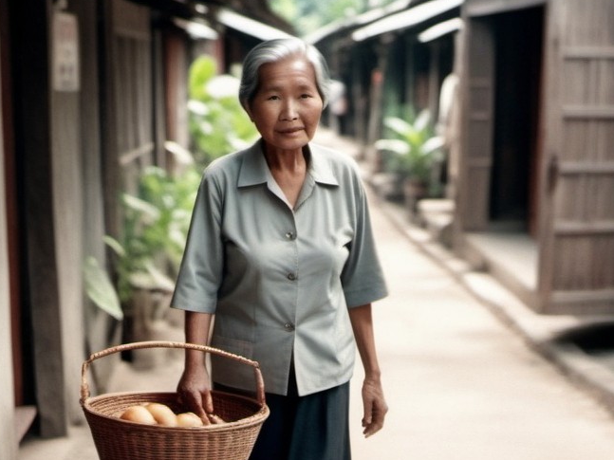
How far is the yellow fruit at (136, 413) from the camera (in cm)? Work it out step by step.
Endpoints: (120, 417), (156, 421)
True span: about 10.1 cm
Span in the image = sqrt((156 - 120)^2 + (421 - 417)^2) = 36 px
Focal length: about 1180 px
Distance = focal length * true span / span in the image = 1180 * 10.1 / 36 = 331.1 cm
